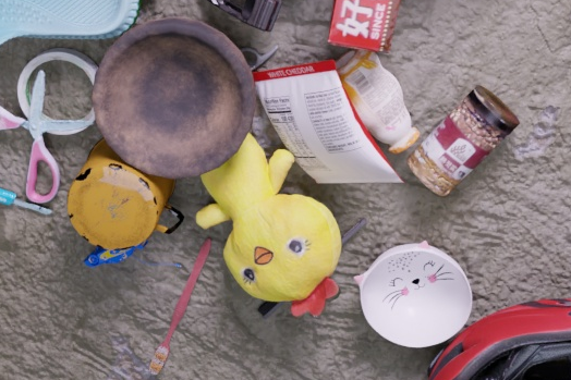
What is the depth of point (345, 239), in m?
1.09
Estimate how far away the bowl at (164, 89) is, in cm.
100.4
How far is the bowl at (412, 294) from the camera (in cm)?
106.1
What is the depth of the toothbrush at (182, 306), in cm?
113.2
